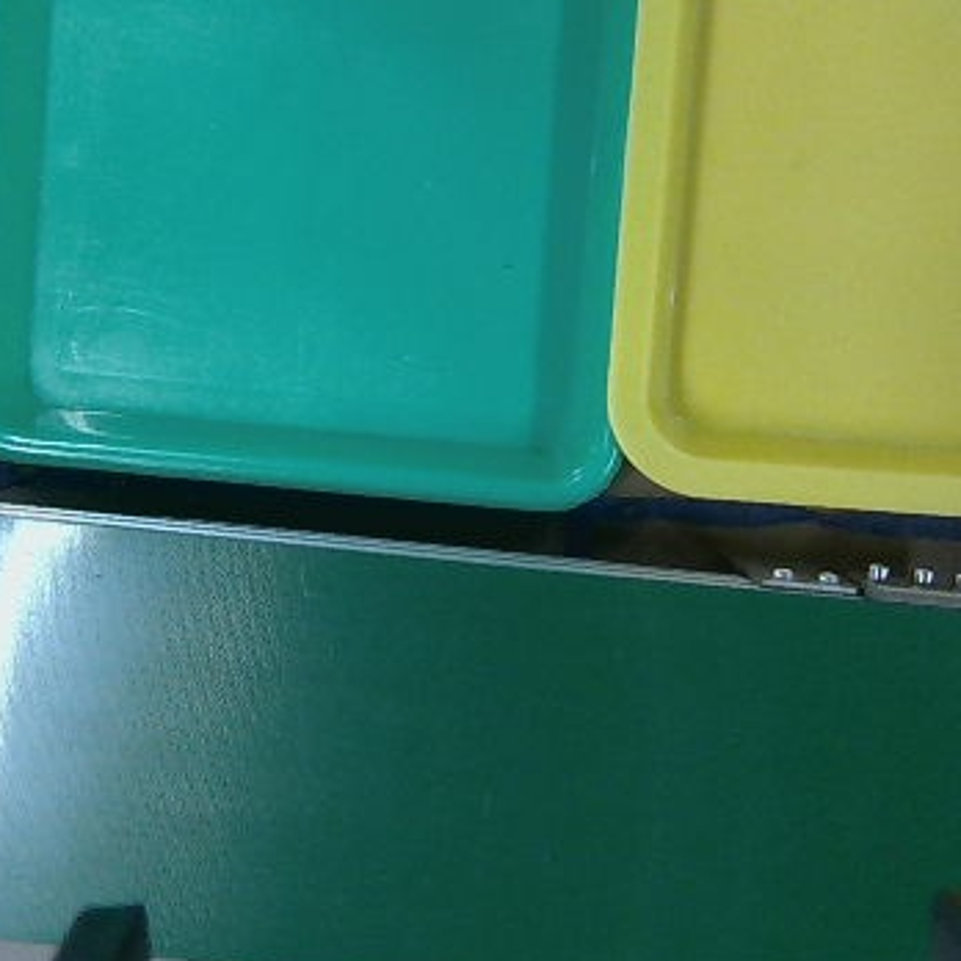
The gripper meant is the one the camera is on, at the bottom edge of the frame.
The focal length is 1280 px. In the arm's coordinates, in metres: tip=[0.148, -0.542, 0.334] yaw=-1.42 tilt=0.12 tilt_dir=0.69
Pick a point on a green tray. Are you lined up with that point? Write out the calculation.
Green tray: pixel (299, 62)
Going straight down, the gripper lands at: (524, 628)
Error right in the image ≈ -0.079 m
Error up in the image ≈ 0.207 m
Image right, in the arm's axes = (cos(yaw), sin(yaw)) = (cos(-1.42), sin(-1.42)) = (0.150, -0.989)
Image up, in the arm's axes = (-sin(yaw), cos(yaw)) = (0.989, 0.150)
Move = error right * image right + error up * image up = -0.079 * (0.150, -0.989) + 0.207 * (0.989, 0.150) = (0.193, 0.109) m
Goal = tip + move = (0.148, -0.542) + (0.193, 0.109) = (0.341, -0.433) m
Distance to move = sqrt(0.193^2 + 0.109^2) = 0.222 m
Lined up (within 0.02 m)? 0.222 >= 0.02, so no
